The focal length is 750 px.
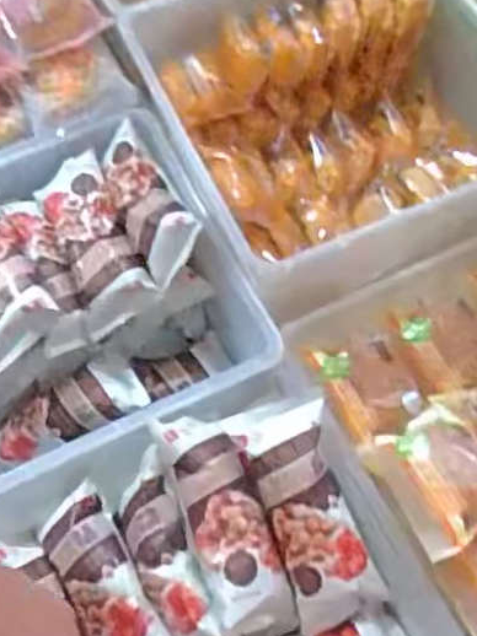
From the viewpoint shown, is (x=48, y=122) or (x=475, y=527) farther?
(x=48, y=122)

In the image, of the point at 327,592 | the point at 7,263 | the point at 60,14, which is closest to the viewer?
the point at 327,592

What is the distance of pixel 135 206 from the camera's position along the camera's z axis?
648 millimetres

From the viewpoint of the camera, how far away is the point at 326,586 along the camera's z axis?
1.713 ft

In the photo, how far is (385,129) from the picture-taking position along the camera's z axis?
70.2cm

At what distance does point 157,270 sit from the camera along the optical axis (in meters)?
0.64

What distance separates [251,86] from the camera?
2.280 feet

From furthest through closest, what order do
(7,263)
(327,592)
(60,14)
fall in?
(60,14) → (7,263) → (327,592)

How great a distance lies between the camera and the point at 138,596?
53.6 cm

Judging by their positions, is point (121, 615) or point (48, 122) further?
point (48, 122)

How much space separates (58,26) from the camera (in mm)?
714

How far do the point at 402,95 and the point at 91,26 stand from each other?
0.983 ft

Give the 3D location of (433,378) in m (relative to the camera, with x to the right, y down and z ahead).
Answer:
(0.159, 0.050, 0.610)

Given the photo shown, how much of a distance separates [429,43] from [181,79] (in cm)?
22.5

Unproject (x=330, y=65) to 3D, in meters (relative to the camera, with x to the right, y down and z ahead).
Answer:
(0.084, -0.230, 0.698)

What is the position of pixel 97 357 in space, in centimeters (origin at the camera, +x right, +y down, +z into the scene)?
(-12.8, 3.7, 68.0)

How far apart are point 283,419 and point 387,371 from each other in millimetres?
118

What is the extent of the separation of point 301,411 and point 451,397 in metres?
0.13

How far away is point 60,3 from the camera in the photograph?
0.71 meters

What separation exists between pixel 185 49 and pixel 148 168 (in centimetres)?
11.7

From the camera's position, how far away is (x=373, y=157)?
27.23 inches

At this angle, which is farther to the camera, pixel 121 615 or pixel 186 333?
pixel 186 333

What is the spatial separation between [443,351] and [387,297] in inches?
2.86
